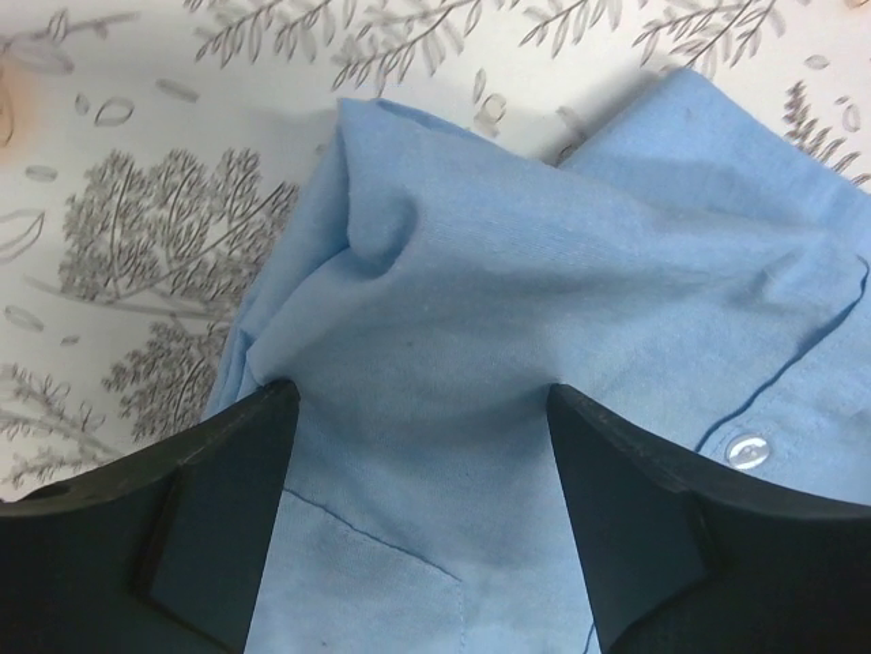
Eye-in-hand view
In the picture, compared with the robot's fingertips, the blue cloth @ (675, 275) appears higher.
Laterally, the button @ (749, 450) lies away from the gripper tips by 10.9 cm to the right.
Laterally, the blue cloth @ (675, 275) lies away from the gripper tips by 6.7 cm to the right.
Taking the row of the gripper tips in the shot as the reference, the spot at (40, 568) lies below it.
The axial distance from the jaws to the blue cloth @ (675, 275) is 1.9 cm.
